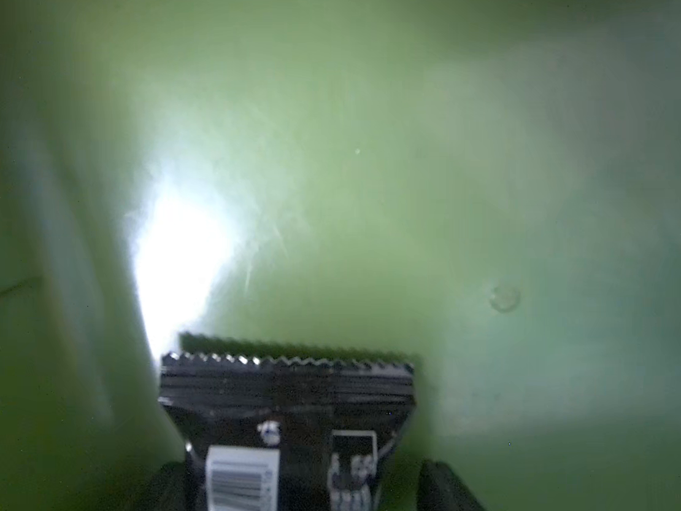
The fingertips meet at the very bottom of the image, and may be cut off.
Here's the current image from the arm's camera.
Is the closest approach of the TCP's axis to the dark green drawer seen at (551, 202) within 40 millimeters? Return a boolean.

false

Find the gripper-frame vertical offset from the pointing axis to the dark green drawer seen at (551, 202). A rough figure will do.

up: 58 millimeters

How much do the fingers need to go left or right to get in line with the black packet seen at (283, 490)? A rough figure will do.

left: 4 millimeters

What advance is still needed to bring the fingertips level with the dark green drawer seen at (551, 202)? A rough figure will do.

16 millimeters

